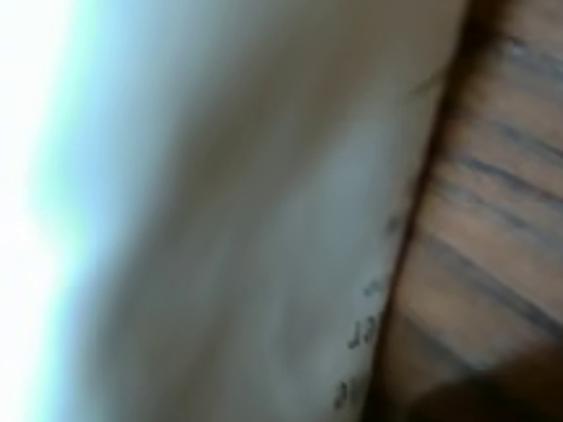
Q: The surface at x=293, y=84 closer than 0.2 m to the lens? Reply YES or NO.
A: YES.
Q: What distance is the surface at x=460, y=173 from the camera at?
A: 0.093 m.
Q: Estimate the distance between the camera and the surface at x=50, y=147.
A: 0.063 m.
